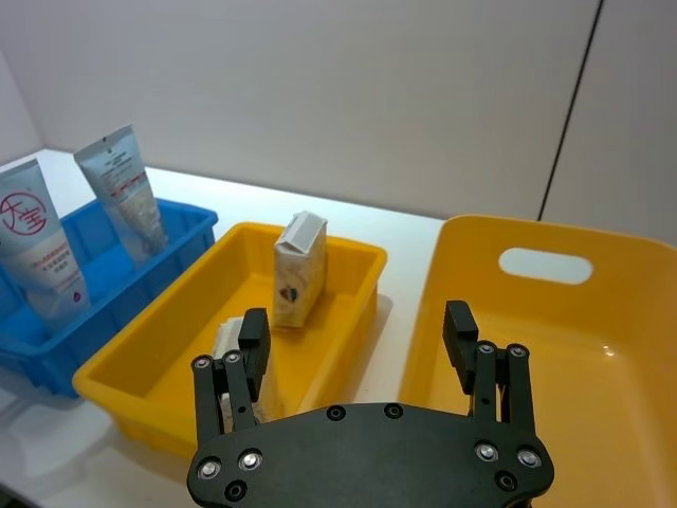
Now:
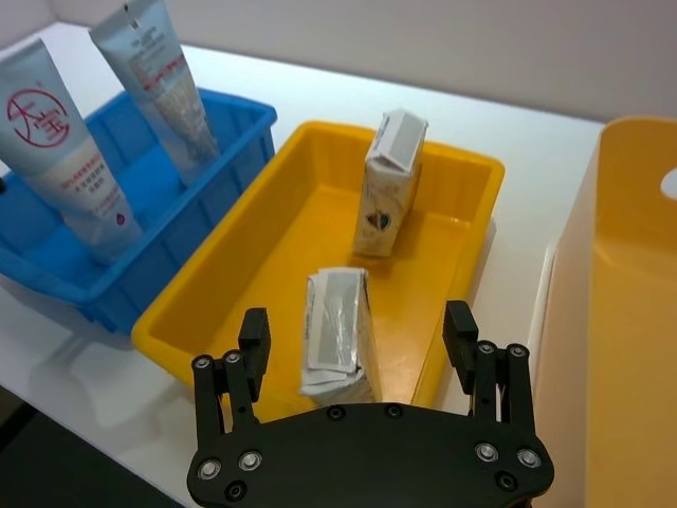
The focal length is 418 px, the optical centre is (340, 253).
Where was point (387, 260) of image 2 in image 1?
[300, 330]
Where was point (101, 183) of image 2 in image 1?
[64, 266]
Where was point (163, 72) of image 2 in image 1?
[127, 184]
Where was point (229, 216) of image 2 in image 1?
[168, 290]
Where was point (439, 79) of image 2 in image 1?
[356, 195]
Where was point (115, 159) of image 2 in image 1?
[79, 253]
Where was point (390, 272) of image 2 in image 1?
[302, 339]
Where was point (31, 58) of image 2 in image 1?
[26, 171]
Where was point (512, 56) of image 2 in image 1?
[408, 178]
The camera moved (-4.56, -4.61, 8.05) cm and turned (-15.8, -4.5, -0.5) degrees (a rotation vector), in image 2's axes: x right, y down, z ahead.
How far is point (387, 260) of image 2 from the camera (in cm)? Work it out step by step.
Same point in image 1: (300, 330)
Lens distortion: small
Without the rotation = (300, 330) rotated by (15.8, 4.5, 0.5) degrees = (333, 213)
Shift in x = 333 - 387 = -54 px
Pixels from centre = 333 - 340 = -7 px
Depth = (focal length × move right - pixels from centre × move ahead) / shift = (418 × (-4.56) - (-7) × 8.05) / (-54) = (-1906.08 - (-56.35)) / (-54) = -1849.73 / (-54) = 34.3 cm
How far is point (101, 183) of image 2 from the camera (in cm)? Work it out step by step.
Same point in image 1: (64, 266)
Lens distortion: small
Without the rotation = (64, 266) rotated by (15.8, 4.5, 0.5) degrees = (102, 148)
Shift in y = 148 - 183 = -35 px
Pixels from centre = 148 - 253 = -105 px
Depth = (focal length × move down - pixels from centre × move ahead) / shift = (418 × (-4.61) - (-105) × 8.05) / (-35) = (-1926.98 - (-845.25)) / (-35) = -1081.73 / (-35) = 30.9 cm
